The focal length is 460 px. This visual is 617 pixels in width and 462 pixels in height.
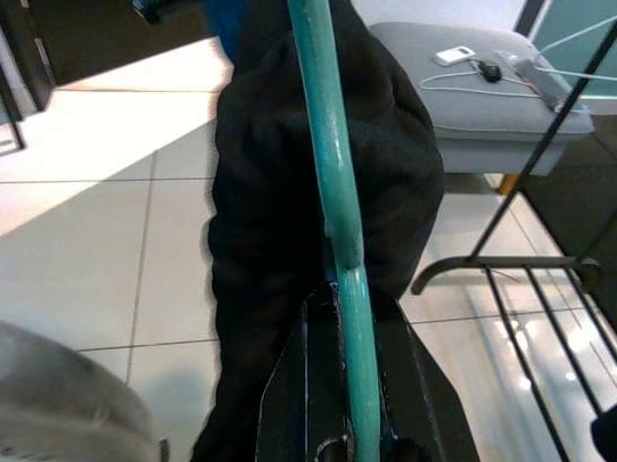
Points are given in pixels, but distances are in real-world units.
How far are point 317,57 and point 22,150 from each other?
1.430 m

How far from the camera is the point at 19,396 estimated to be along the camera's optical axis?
1.264ft

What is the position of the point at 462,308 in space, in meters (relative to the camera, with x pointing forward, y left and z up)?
(1.103, -0.373, -0.189)

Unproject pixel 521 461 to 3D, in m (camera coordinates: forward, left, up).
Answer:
(0.876, -0.414, -0.447)

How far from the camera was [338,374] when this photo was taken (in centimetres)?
6.9

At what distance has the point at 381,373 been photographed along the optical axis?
71 millimetres

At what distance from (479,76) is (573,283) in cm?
57.4

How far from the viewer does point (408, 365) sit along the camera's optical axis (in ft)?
0.237

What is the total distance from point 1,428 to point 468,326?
93.0cm

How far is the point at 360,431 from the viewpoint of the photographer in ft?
0.211

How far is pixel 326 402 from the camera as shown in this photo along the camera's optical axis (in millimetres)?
67

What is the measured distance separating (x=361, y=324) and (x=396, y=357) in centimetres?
1.3

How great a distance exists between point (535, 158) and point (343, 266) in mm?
920

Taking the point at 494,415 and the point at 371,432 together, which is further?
the point at 494,415

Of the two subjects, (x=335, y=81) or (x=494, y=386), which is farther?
(x=494, y=386)

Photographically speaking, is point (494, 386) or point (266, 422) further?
point (494, 386)

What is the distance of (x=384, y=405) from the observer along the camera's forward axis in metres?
0.067

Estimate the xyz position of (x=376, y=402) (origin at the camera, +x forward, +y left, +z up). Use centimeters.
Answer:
(6.5, -1.0, -2.4)

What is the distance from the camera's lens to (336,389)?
68 millimetres

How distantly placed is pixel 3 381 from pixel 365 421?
1.355 ft

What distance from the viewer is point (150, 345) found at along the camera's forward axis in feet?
3.203
